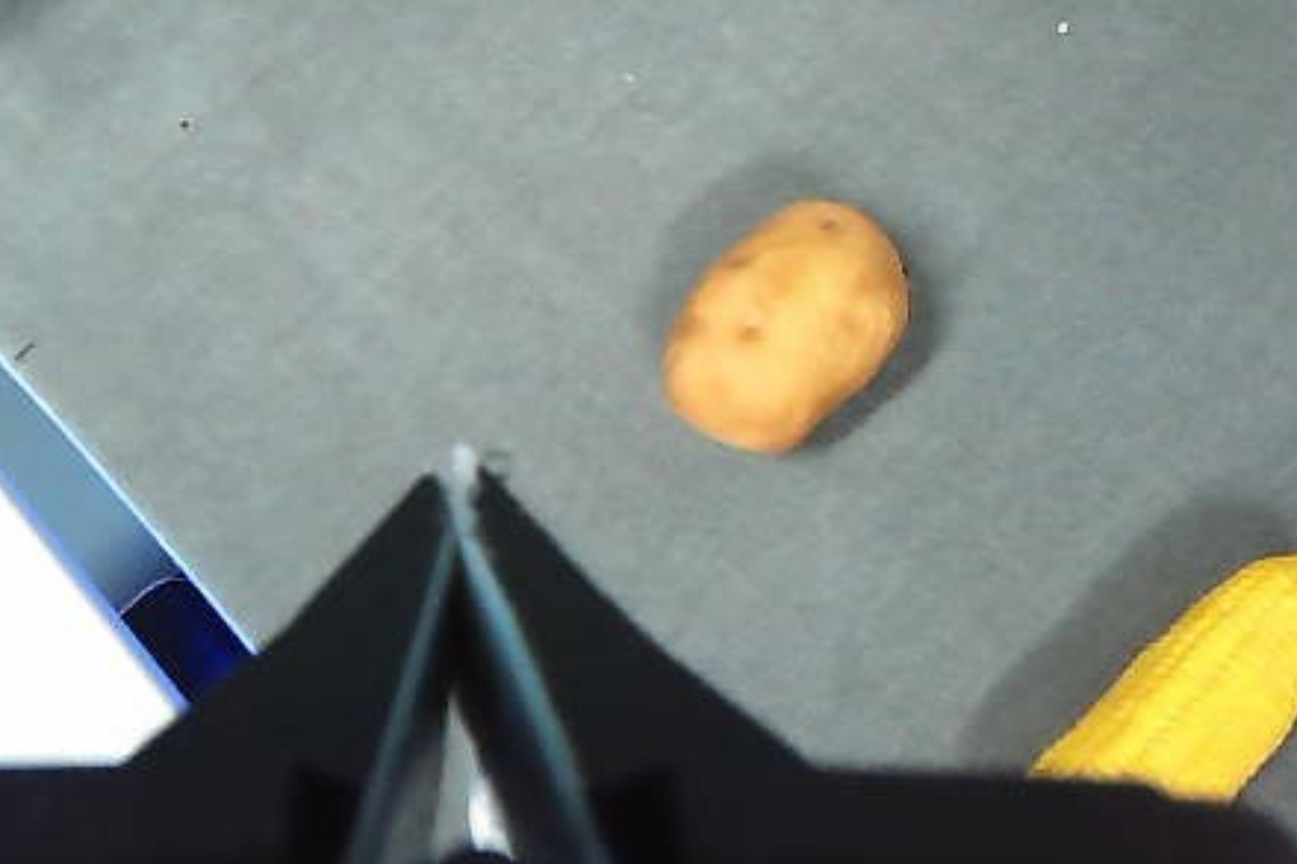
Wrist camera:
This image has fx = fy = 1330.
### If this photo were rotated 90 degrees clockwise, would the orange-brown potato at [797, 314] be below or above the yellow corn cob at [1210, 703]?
Above

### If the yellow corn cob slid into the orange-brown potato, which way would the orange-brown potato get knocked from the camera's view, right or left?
Left

